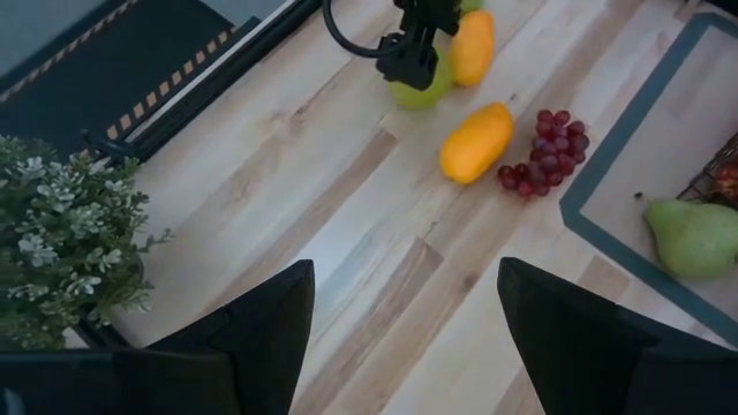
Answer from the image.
How far should the hand move laterally to line up with the green pear @ (695, 228)? A rough figure will do. Say it as you would aloud.
right by thirty-one centimetres
Would lining up on the red fruit @ (544, 117) mean heading right? Answer yes or no.
yes
Quick one: depth of the red fruit @ (544, 117)? A rough figure will do. Say it as you would aloud.
forty-five centimetres
The green pear @ (695, 228) — how far ahead of the fingertips along the approach axis? A rough figure will do. Say it as you would aloud.
twenty-four centimetres
In the wrist cam, what up/down offset separates the end effector's pointing axis from the red fruit @ (544, 117)? A rough figure will do. Say it as you would aloud.
up by one centimetre
